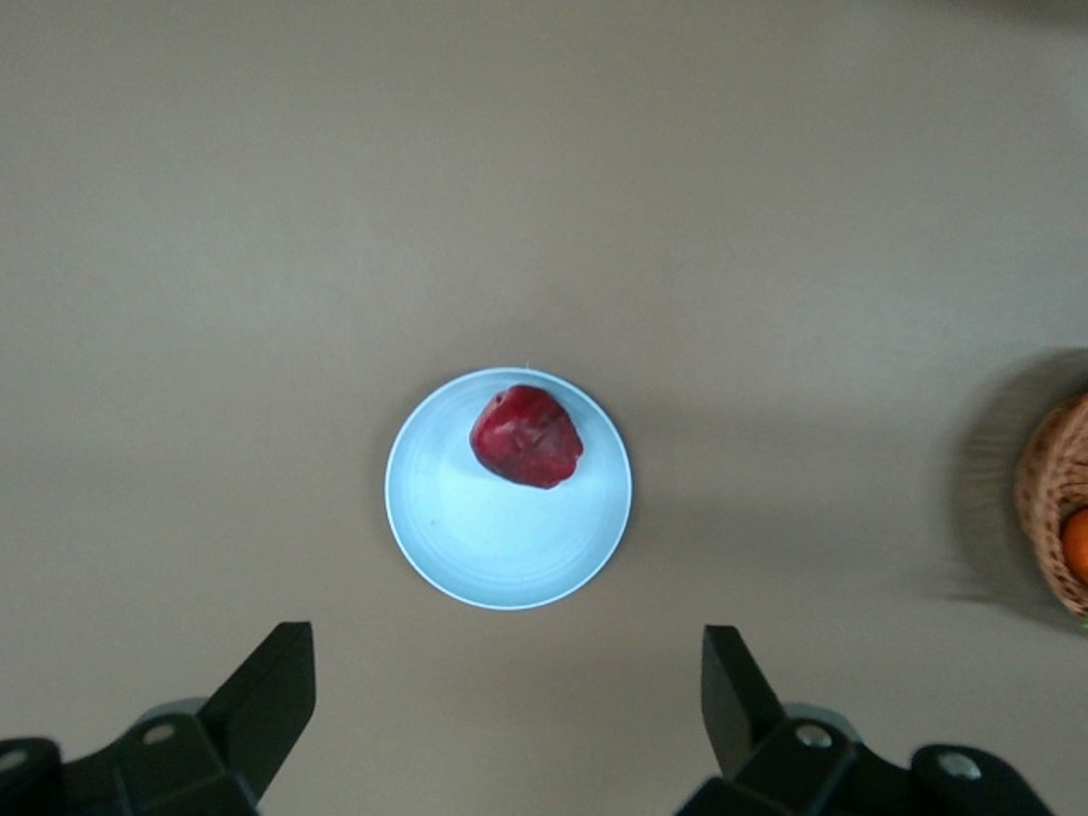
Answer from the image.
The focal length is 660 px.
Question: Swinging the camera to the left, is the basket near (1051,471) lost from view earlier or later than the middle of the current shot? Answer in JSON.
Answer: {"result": "earlier"}

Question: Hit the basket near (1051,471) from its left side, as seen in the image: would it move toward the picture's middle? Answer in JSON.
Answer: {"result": "no"}

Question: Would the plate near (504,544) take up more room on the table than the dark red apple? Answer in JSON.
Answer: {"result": "yes"}

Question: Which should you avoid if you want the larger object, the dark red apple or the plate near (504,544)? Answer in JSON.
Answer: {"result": "the dark red apple"}

